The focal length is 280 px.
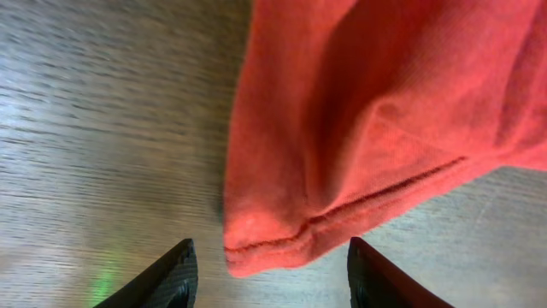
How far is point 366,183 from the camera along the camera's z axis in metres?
0.097

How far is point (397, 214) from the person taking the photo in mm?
108

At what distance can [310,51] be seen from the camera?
69mm

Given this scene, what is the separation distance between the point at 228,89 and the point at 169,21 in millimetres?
21

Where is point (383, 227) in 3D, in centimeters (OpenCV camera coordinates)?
(4.7, 3.1, 11.8)

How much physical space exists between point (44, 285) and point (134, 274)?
37 millimetres

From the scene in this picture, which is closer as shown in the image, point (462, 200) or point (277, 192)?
point (277, 192)

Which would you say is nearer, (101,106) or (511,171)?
(101,106)

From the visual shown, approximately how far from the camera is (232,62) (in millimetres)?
71

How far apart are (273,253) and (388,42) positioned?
8.0 cm

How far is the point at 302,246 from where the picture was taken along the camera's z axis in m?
0.104

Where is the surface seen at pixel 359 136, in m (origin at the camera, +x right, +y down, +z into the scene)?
(0.023, -0.005, 0.076)

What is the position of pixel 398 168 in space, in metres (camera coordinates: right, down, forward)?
(0.042, 0.005, 0.094)

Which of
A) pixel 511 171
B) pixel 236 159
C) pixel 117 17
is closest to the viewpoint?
pixel 117 17

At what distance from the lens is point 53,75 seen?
68 mm

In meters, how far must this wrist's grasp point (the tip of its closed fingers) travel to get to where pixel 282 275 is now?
0.043

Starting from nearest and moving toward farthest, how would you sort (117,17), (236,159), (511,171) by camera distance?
(117,17)
(236,159)
(511,171)

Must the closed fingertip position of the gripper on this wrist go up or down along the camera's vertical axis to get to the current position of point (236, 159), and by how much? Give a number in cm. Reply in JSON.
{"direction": "up", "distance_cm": 3.2}

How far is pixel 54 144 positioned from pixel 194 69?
47 mm

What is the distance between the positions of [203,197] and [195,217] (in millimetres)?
11

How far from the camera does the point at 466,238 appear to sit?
13.1 centimetres

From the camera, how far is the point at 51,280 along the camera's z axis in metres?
0.114

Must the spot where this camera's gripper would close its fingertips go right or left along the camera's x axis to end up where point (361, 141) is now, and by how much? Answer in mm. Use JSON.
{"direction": "right", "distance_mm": 26}

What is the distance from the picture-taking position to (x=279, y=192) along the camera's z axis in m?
0.092

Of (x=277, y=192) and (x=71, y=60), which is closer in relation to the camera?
(x=71, y=60)

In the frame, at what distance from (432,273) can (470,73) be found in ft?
0.400

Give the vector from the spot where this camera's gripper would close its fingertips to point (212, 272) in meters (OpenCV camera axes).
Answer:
(-0.027, 0.019, 0.028)
